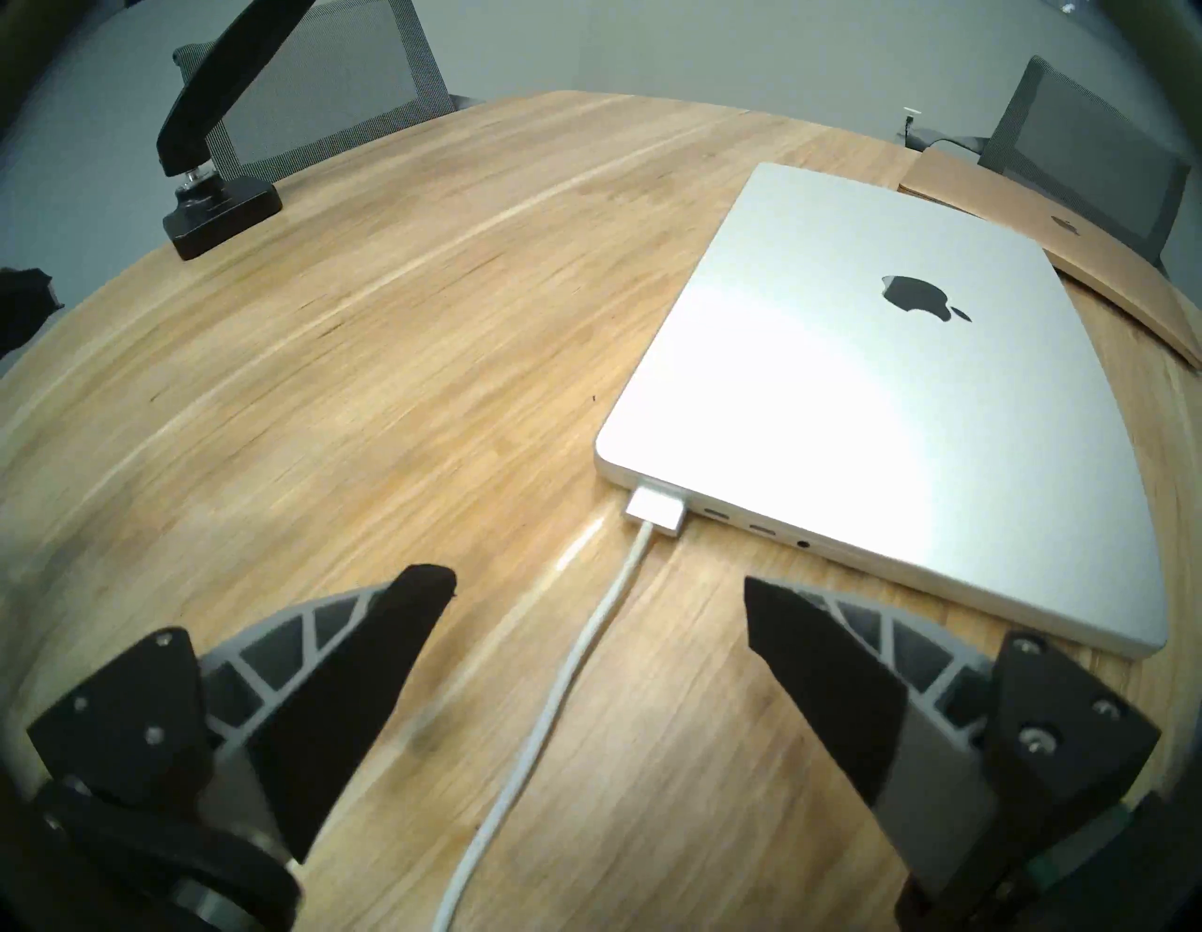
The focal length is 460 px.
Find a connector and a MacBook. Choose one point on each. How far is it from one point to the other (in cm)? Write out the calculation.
Connector: at (654, 509), depth ~ 14.4 cm
MacBook: at (911, 415), depth ~ 15.9 cm
Difference across the image ~ 10.4 cm
Depth difference = 15.9 - 14.4 = 1.5 cm
Total distance = sqrt(difference across the image**2 + depth difference**2) = sqrt(10.4**2 + 1.5**2) = 10.5 cm
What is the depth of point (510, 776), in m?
0.104
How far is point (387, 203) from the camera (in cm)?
33.8
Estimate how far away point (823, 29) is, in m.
1.485
